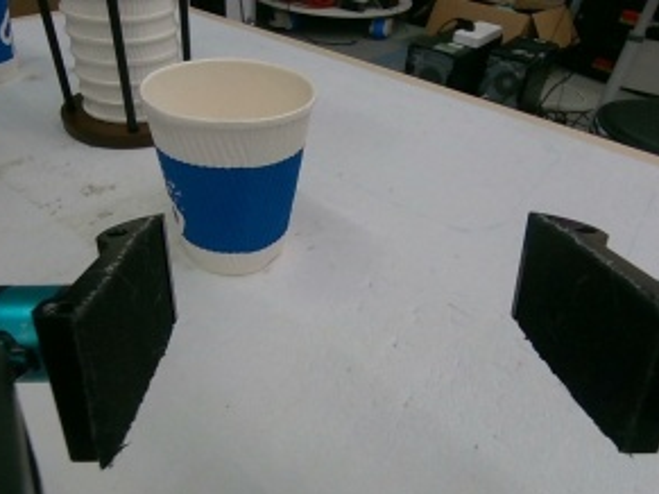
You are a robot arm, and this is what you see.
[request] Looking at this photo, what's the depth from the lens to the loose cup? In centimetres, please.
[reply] 21.5
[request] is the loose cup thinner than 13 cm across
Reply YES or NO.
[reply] YES
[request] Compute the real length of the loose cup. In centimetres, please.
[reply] 11.0
